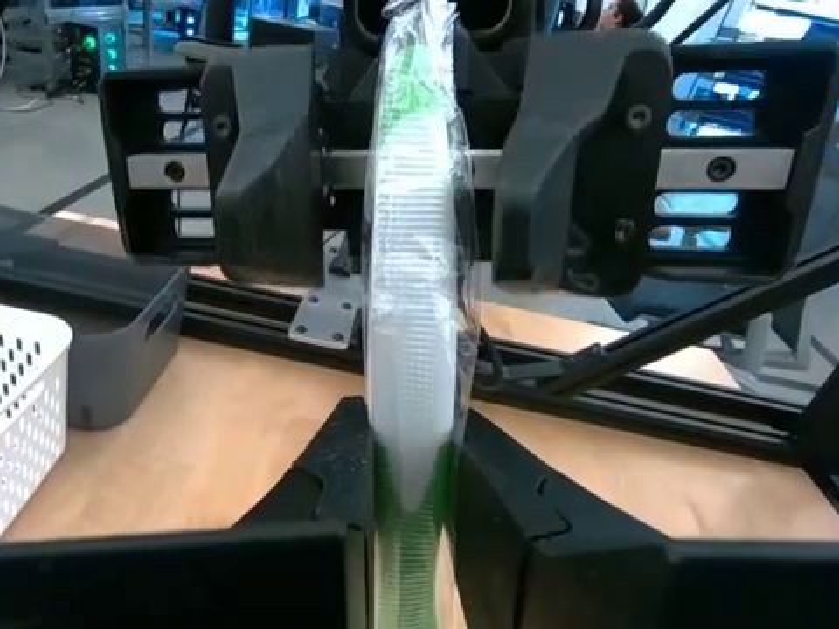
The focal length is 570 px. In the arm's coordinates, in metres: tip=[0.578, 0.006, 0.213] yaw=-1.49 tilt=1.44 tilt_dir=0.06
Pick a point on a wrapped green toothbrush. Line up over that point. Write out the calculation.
Wrapped green toothbrush: pixel (411, 315)
Where the gripper would land: (406, 418)
Offset right in the picture: about -0.006 m
Offset up in the picture: about -0.017 m, ignoring height (the point only appears above the landing spot because of the viewpoint)
Picture right, in the arm's axes = (cos(yaw), sin(yaw)) = (cos(-1.49), sin(-1.49)) = (0.081, -0.997)
Picture up, in the arm's axes = (-sin(yaw), cos(yaw)) = (0.997, 0.081)
Move = offset right * picture right + offset up * picture up = -0.006 * (0.081, -0.997) + (-0.017) * (0.997, 0.081) = (-0.017, 0.005) m
Target = tip + move = (0.578, 0.006) + (-0.017, 0.005) = (0.561, 0.011) m
Length of the move = sqrt((-0.017)^2 + 0.005^2) = 0.018 m
Lined up before moving (within 0.02 m)? 0.018 < 0.02, so yes
